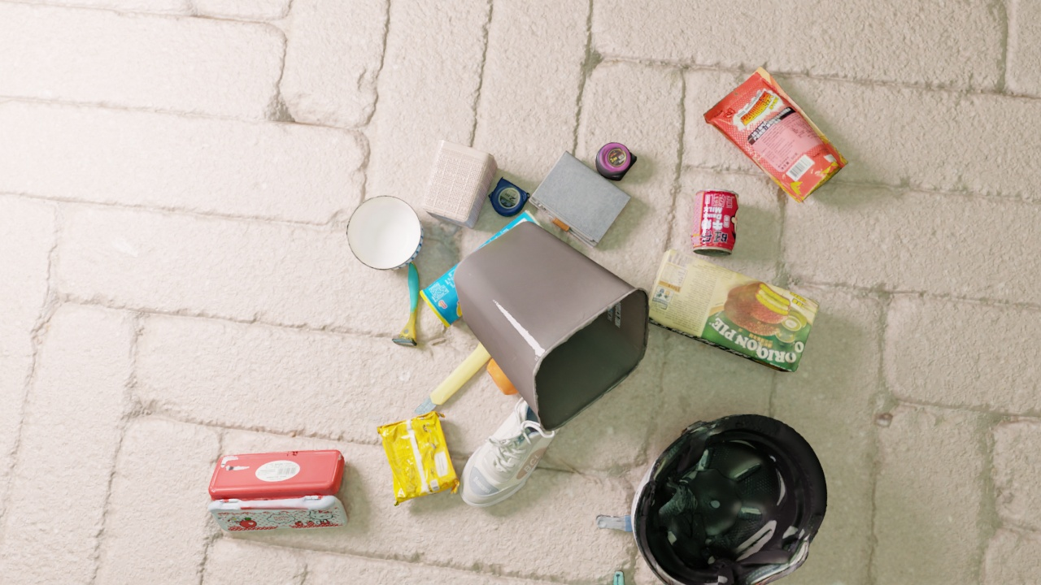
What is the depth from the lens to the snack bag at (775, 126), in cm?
116.2
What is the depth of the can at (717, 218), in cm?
114.6
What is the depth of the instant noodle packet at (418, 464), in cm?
114.1
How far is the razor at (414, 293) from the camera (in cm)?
117.6
